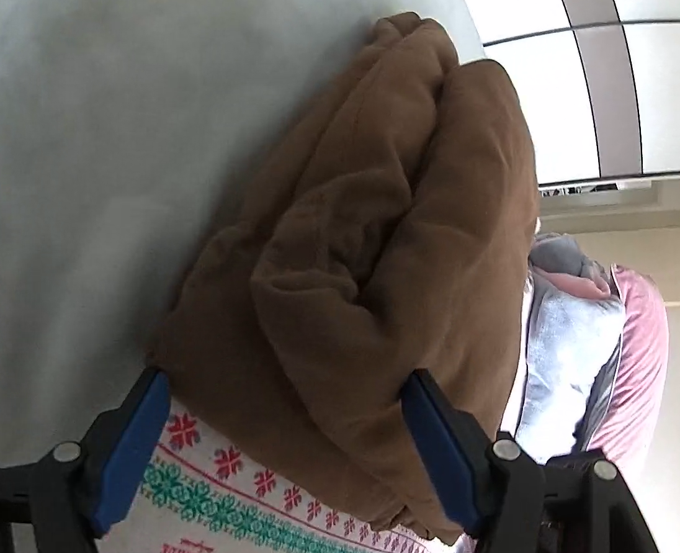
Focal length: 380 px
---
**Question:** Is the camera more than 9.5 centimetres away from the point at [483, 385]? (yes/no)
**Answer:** yes

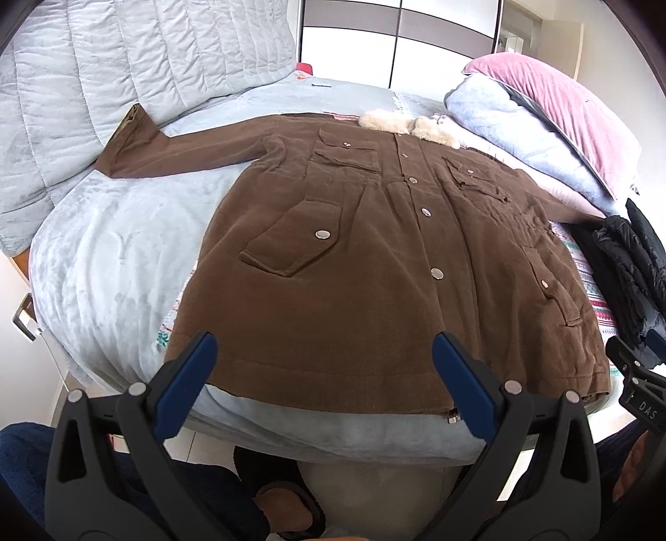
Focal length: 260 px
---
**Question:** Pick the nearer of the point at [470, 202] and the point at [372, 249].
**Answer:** the point at [372, 249]

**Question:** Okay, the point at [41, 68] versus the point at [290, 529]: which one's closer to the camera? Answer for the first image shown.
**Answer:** the point at [41, 68]

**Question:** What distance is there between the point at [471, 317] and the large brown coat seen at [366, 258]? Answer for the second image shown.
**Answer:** approx. 10.1 centimetres

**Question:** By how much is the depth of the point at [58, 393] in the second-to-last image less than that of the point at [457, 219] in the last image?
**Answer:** 20.5 centimetres

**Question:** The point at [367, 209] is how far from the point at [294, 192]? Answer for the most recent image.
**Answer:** approx. 8.4 centimetres

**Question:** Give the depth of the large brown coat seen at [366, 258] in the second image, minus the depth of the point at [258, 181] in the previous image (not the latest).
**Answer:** 6.4 centimetres

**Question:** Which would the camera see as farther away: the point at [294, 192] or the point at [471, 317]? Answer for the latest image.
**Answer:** the point at [294, 192]

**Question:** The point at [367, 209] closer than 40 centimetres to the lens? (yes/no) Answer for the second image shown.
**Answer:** yes

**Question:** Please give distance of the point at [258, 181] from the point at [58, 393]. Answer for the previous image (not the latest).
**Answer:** approx. 10.7 centimetres

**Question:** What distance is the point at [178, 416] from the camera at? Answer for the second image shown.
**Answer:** approx. 6.3 centimetres

